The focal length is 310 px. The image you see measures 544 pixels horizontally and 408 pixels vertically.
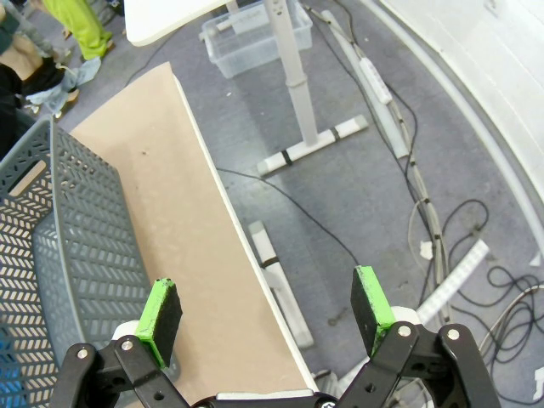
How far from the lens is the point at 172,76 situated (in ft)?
1.278

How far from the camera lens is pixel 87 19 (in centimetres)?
157.6

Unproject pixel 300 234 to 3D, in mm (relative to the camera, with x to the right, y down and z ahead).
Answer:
(112, 85, 1190)

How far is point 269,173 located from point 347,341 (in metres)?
0.733

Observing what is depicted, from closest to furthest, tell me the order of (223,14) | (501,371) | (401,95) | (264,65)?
(501,371) → (401,95) → (264,65) → (223,14)

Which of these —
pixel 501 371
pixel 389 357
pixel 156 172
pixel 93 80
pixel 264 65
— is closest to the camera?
pixel 389 357

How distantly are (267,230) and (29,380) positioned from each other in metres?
1.020

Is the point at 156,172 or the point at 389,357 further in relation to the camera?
the point at 156,172

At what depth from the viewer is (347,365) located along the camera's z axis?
102.4 cm

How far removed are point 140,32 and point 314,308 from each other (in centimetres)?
101.7

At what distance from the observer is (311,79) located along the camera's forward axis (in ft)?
4.484

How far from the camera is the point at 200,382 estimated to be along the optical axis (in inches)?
10.77

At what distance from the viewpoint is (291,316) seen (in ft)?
3.606

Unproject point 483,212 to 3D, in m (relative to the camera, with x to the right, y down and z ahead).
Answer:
(0.839, 0.000, 1.030)

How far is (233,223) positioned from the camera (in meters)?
0.310

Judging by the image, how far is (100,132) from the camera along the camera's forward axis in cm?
39.8

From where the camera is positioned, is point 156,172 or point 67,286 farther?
point 156,172

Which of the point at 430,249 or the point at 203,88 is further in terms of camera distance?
the point at 203,88

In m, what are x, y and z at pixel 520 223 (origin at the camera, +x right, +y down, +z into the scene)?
(1.015, 0.045, 0.972)

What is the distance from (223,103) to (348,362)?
1.274m

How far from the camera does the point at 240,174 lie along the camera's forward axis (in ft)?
4.323

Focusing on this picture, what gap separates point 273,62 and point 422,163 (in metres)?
0.874

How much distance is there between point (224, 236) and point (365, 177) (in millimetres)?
987
